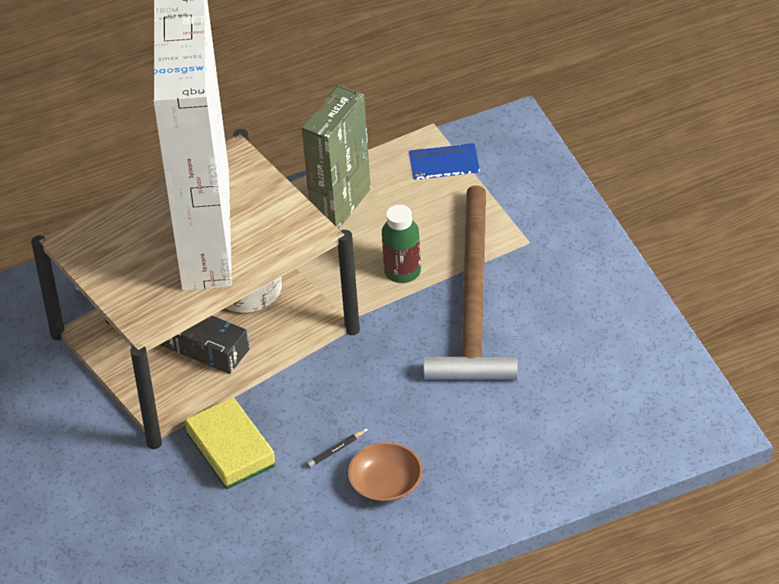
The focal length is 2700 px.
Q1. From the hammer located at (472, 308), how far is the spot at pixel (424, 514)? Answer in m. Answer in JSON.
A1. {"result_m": 0.30}

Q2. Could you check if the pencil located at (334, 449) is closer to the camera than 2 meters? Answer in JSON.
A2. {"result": false}

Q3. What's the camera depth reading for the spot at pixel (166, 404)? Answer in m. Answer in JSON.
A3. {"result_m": 3.19}

